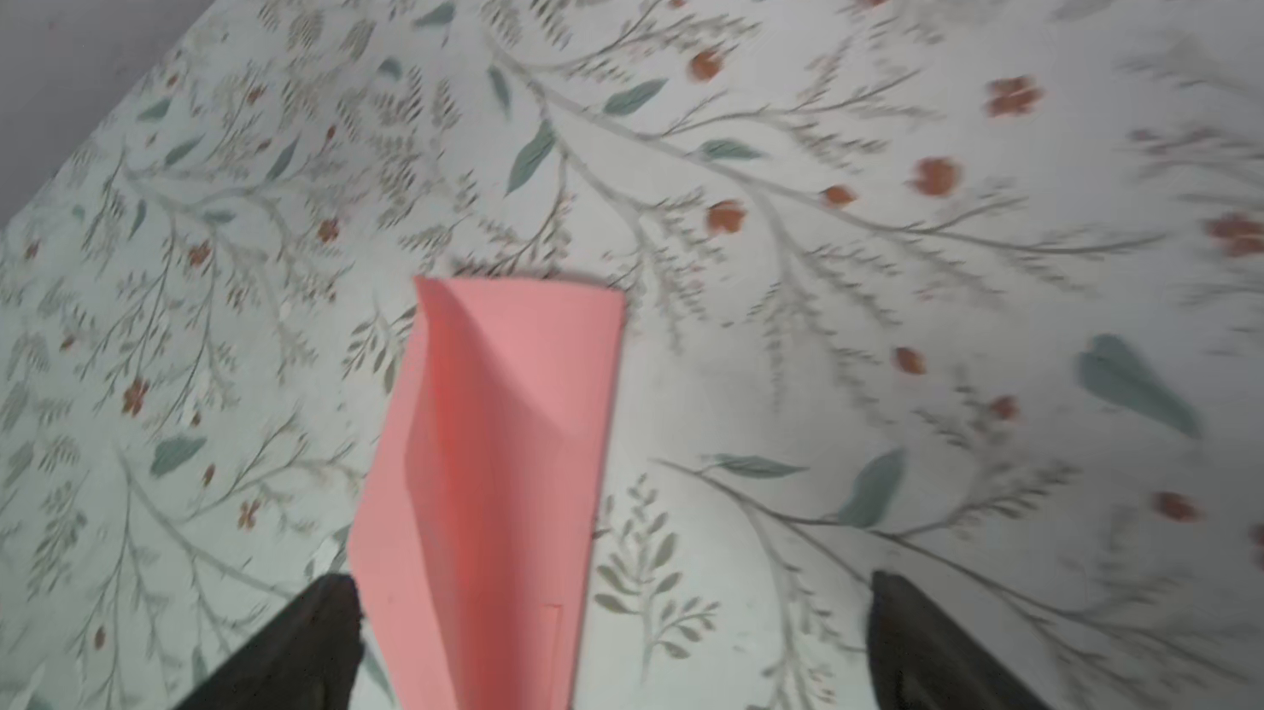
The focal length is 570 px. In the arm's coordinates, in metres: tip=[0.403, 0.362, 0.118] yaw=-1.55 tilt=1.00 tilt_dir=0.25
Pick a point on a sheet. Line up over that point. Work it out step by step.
Sheet: pixel (963, 98)
Spot straight below the gripper: (715, 608)
Offset right in the picture ≈ 0.108 m
Offset up in the picture ≈ 0.155 m
Picture right, in the arm's axes = (cos(yaw), sin(yaw)) = (cos(-1.55), sin(-1.55)) = (0.021, -1.000)
Picture up, in the arm's axes = (-sin(yaw), cos(yaw)) = (1.000, 0.021)
Move = offset right × picture right + offset up × picture up = 0.108 × (0.021, -1.000) + 0.155 × (1.000, 0.021) = (0.157, -0.105) m
Target = tip + move = (0.403, 0.362) + (0.157, -0.105) = (0.560, 0.257) m
Length of the move = √(0.157² + (-0.105)²) = 0.189 m
Lined up before moving (within 0.02 m)? 0.189 ≥ 0.02, so no
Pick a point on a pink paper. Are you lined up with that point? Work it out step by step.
Pink paper: pixel (468, 554)
Spot straight below the gripper: (715, 608)
Offset right in the picture ≈ -0.085 m
Offset up in the picture ≈ 0.017 m
Picture right, in the arm's axes = (cos(yaw), sin(yaw)) = (cos(-1.55), sin(-1.55)) = (0.021, -1.000)
Picture up, in the arm's axes = (-sin(yaw), cos(yaw)) = (1.000, 0.021)
Move = offset right × picture right + offset up × picture up = -0.085 × (0.021, -1.000) + 0.017 × (1.000, 0.021) = (0.015, 0.085) m
Target = tip + move = (0.403, 0.362) + (0.015, 0.085) = (0.418, 0.447) m
Length of the move = √(0.015² + 0.085²) = 0.086 m
Lined up (within 0.02 m)? 0.086 ≥ 0.02, so no
